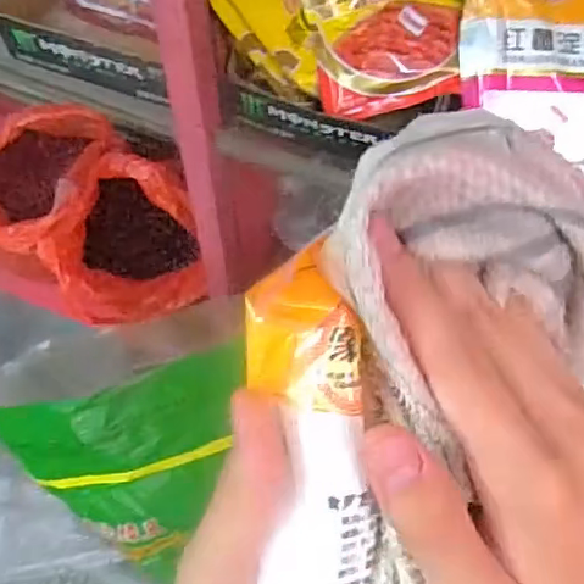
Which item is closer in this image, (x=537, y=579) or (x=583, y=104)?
(x=537, y=579)

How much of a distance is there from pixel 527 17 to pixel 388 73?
4.57 inches

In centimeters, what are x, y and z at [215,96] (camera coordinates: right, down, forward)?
(-6.3, -16.0, 58.0)

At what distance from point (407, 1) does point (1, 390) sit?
0.54 metres

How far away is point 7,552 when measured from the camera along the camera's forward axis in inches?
36.19

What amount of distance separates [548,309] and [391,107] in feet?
1.14

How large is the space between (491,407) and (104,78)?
51.4 cm

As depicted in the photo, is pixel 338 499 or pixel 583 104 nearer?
pixel 338 499

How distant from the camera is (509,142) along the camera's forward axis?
212 mm

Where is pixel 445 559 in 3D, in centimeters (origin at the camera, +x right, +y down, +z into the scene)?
(4.2, 7.3, 19.7)

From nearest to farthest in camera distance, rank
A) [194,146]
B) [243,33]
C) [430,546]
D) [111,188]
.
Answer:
[430,546], [243,33], [194,146], [111,188]

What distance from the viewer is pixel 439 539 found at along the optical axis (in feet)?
0.64

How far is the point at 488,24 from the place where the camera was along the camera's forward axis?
539 mm

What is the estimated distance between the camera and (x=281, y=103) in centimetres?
56.7

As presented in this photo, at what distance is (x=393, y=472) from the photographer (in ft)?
0.63

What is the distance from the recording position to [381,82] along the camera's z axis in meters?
0.56

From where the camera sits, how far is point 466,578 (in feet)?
0.65

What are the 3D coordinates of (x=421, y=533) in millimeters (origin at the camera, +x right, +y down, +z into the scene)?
(35, 65, 195)

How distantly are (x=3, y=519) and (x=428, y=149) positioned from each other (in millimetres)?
887

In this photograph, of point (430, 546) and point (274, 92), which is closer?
point (430, 546)

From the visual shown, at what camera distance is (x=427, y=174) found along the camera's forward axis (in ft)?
0.63

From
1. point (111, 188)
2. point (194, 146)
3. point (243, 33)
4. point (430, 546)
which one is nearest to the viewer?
point (430, 546)

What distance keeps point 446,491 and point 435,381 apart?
3.0 cm
